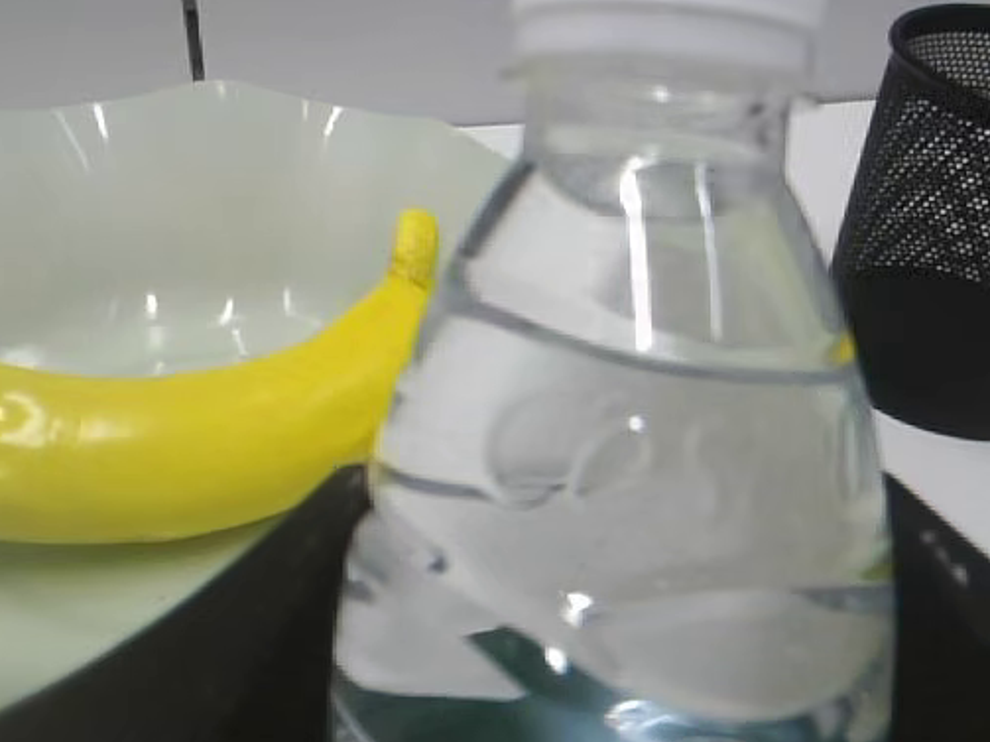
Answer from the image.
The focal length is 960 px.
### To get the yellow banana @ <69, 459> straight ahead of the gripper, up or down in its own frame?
down

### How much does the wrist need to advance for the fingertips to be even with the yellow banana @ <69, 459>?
6.8 cm

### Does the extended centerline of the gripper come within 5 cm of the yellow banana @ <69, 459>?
no

